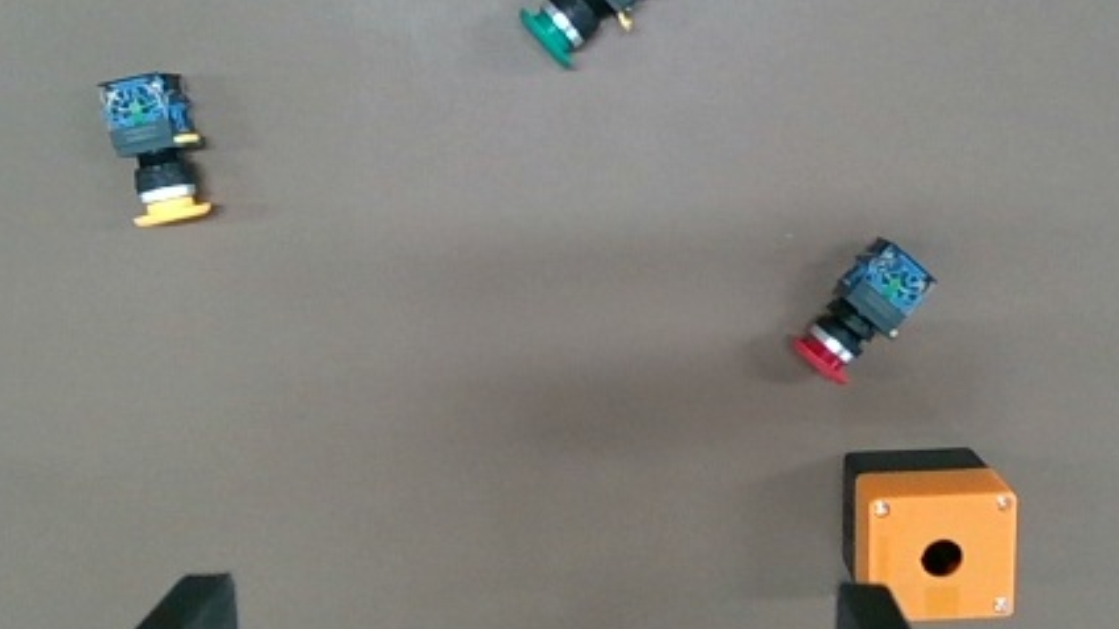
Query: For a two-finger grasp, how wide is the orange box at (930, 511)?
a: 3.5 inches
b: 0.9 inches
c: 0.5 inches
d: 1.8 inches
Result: a
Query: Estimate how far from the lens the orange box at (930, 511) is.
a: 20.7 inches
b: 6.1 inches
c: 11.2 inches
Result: a
